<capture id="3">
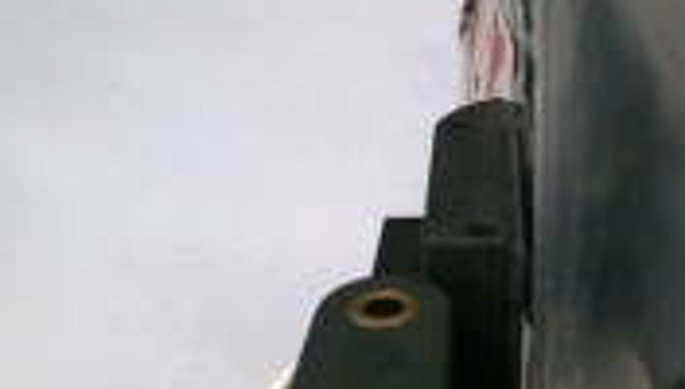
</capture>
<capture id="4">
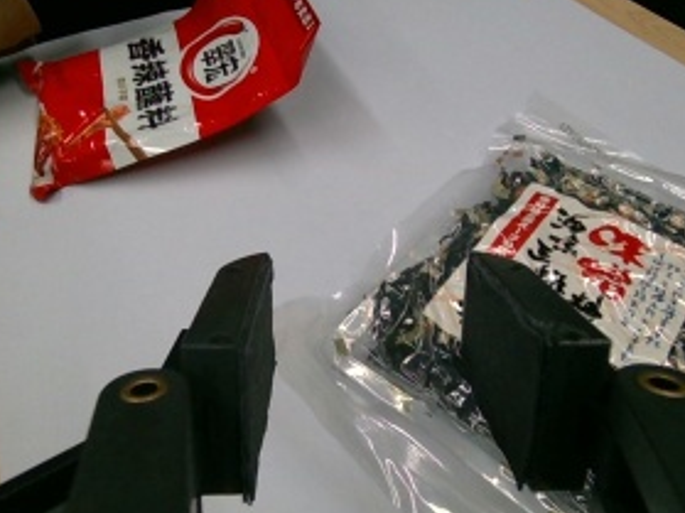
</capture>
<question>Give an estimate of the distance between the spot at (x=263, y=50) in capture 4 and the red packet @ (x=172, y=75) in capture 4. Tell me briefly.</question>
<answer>Around 7.8 cm, point to point.</answer>
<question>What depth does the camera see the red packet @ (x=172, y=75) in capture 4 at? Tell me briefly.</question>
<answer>Roughly 38.4 cm from the viewpoint.</answer>
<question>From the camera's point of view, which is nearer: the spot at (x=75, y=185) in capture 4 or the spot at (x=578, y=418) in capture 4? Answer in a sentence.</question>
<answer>The spot at (x=578, y=418) in capture 4 is closest.</answer>
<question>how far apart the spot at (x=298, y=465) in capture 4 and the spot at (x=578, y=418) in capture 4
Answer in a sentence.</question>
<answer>I'd say 18.1 cm.</answer>
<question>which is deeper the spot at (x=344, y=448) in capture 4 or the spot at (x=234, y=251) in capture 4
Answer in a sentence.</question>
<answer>The farther one is the spot at (x=234, y=251) in capture 4.</answer>
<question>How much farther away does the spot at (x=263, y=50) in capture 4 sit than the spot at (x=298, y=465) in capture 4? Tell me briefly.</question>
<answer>12.2 cm.</answer>
